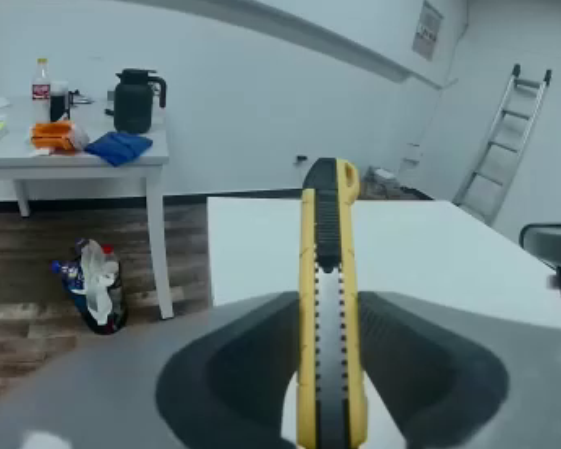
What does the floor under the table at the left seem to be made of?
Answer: Wood or wood-look planks
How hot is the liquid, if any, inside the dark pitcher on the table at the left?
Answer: Can't tell from the photo
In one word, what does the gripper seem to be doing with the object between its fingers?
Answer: Holding
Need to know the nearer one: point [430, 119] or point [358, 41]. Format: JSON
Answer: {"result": "point [358, 41]"}
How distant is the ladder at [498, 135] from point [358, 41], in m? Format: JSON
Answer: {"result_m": 1.63}
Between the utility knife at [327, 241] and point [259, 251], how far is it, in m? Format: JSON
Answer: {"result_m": 0.29}
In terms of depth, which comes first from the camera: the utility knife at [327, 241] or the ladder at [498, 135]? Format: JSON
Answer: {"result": "utility knife"}
